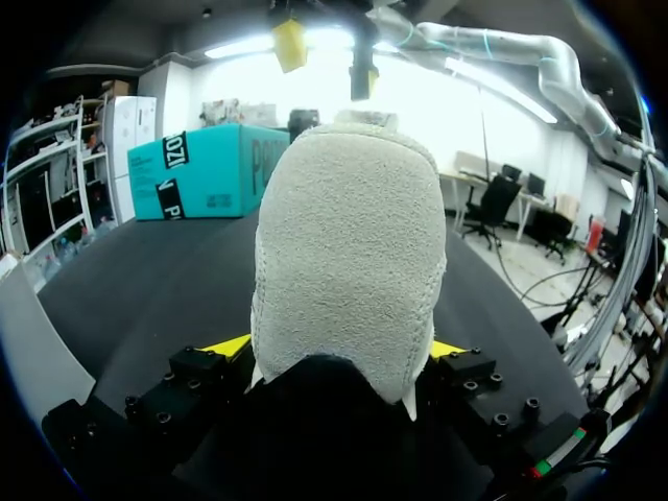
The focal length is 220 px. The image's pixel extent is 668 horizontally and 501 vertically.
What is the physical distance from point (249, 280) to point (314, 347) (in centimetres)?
15.1

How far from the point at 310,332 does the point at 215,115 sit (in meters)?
3.785

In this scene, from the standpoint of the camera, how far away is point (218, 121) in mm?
2580

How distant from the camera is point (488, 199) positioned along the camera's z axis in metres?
2.025

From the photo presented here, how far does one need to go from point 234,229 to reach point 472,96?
388.1 centimetres

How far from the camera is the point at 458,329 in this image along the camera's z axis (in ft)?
0.500

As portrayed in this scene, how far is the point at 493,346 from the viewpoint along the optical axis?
0.434 ft

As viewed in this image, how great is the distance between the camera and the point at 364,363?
6.2 cm

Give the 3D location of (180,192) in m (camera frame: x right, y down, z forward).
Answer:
(-0.273, -0.113, 0.310)

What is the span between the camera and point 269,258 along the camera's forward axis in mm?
62

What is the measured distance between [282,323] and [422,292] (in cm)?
4.2

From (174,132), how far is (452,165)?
434.4 centimetres

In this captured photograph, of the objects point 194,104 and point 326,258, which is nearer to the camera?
point 326,258

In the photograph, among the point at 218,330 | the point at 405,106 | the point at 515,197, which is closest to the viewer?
the point at 218,330

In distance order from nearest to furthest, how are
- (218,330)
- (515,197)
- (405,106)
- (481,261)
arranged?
(218,330) < (481,261) < (515,197) < (405,106)

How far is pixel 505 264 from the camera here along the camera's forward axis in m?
1.927

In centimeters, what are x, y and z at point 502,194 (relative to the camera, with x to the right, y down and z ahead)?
(191.1, -69.9, 189.6)

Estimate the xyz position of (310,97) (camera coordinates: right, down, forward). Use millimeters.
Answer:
(-323, -2162, 2429)

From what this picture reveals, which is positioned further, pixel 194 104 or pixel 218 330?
pixel 194 104

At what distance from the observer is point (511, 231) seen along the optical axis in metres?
3.074

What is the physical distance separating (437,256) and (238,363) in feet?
0.274

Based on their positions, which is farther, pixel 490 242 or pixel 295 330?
pixel 490 242

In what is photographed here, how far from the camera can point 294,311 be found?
6.2 cm
